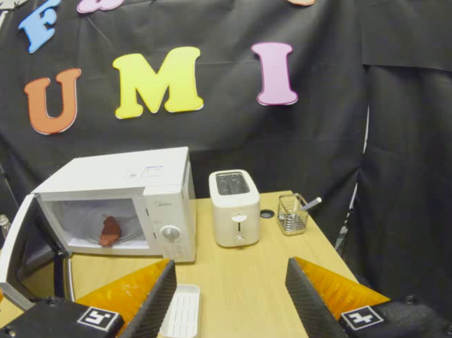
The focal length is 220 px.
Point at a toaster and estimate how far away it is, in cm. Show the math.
Location: (233, 208)
Edge pixels: (213, 210), (259, 205)
Span in the image = √((259 − 213)² + (210 − 205)²) = 46 px
Actual span ≈ 12.2 cm
Depth = focal length × actual span ÷ span in the image = 220 × 12.2 ÷ 46 = 58.3 cm
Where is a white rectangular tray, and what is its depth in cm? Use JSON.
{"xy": [182, 313], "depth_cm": 38.4}
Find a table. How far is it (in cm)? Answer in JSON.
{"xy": [248, 283], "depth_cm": 48.3}
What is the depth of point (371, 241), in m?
0.95
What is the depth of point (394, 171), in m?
0.77
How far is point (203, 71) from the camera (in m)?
0.80
